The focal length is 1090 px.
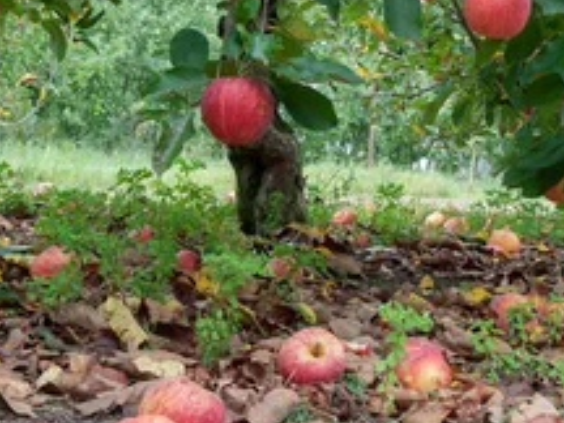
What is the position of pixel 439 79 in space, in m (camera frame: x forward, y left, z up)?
(5.26, -0.77, 0.64)

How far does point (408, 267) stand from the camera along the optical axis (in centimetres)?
495

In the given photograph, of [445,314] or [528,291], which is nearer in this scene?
[445,314]

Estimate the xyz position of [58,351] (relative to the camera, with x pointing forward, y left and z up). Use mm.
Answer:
(2969, 582, -361)

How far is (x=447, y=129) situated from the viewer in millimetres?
6533

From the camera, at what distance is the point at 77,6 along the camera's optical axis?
463 centimetres

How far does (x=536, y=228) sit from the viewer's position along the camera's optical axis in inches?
241

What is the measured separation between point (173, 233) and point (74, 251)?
0.78 m

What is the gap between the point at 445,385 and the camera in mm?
2698

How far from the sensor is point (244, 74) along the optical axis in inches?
82.9

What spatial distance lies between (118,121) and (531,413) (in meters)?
25.0

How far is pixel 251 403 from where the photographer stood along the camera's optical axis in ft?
8.00

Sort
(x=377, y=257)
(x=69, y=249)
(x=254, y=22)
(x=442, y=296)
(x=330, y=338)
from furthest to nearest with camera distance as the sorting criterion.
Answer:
1. (x=377, y=257)
2. (x=442, y=296)
3. (x=69, y=249)
4. (x=330, y=338)
5. (x=254, y=22)

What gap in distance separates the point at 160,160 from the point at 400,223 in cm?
378

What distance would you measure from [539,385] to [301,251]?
1.27 m

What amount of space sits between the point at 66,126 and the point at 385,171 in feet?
41.8

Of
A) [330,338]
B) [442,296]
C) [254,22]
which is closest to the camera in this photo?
[254,22]

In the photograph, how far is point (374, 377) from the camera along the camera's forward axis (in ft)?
8.92

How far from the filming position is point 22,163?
37.7 ft

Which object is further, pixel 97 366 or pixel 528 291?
pixel 528 291

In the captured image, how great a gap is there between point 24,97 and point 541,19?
31.7 feet

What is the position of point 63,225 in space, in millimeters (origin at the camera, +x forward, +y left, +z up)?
(3561, 692, -40)
